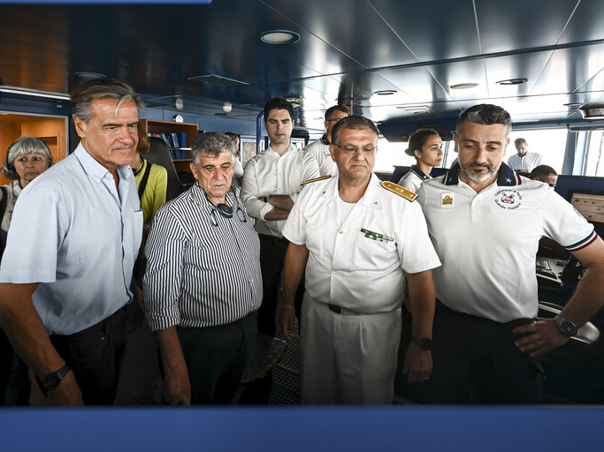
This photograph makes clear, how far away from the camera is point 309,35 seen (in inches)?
136

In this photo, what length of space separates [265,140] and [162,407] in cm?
561

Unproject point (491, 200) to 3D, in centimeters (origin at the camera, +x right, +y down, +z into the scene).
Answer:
(81, -11, 162)

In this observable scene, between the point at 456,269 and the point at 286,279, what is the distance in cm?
83

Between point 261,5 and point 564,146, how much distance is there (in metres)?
10.8

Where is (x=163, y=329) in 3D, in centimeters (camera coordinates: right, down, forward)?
(-56, 42, 148)

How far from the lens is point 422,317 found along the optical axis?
1.64 m

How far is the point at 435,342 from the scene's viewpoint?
178 centimetres

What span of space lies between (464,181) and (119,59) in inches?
168

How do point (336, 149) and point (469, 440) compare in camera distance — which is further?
point (336, 149)

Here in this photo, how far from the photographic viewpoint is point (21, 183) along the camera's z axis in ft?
7.78

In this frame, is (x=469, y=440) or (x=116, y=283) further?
(x=116, y=283)

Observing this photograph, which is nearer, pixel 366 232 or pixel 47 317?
pixel 47 317

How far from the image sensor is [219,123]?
1103cm

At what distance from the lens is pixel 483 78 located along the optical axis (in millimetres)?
5338

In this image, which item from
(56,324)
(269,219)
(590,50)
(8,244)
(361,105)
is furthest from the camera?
(361,105)

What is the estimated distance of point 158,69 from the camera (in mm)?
4811

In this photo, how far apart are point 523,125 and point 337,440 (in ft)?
41.8

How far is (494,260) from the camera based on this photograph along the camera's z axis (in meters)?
1.57

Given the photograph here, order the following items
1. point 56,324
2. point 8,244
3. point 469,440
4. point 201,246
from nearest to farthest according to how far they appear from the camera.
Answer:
point 469,440 < point 8,244 < point 56,324 < point 201,246

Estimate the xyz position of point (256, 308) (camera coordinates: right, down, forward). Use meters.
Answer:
(-0.22, 0.39, 1.77)

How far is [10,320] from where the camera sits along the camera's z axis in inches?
41.2

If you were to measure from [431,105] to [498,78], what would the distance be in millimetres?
2900
